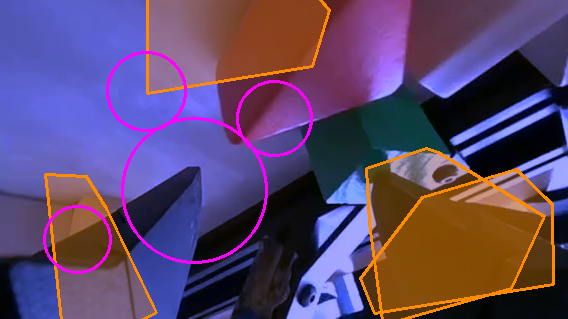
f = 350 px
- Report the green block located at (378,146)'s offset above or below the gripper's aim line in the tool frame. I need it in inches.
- 0.5 inches up
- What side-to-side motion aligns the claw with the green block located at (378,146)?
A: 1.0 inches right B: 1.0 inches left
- A: 1.0 inches right
